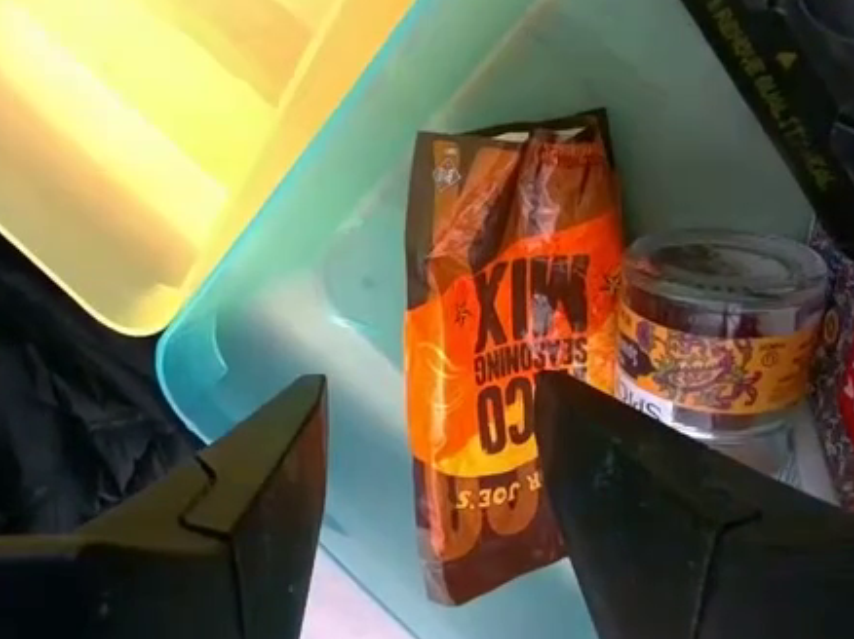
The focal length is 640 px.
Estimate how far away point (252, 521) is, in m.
0.065
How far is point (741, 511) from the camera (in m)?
0.064
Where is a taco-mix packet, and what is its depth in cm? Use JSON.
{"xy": [515, 343], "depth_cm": 14.1}
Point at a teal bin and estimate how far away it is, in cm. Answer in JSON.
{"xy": [275, 351], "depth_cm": 22.8}
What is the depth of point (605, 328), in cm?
14.8
